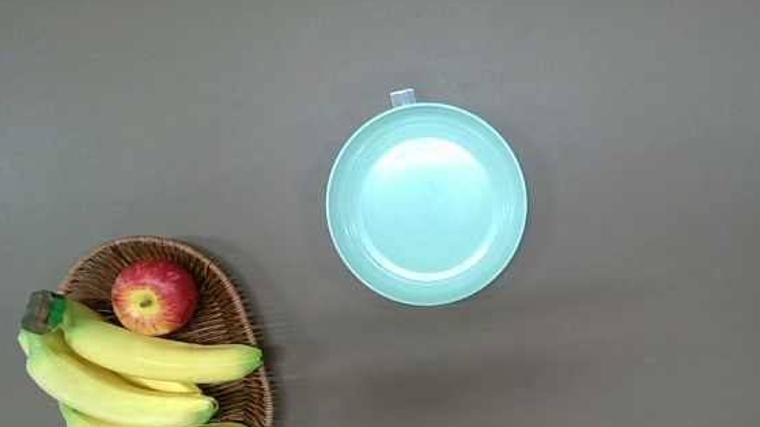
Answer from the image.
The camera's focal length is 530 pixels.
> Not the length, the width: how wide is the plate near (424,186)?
19.6 cm.
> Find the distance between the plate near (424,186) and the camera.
53.3 cm.
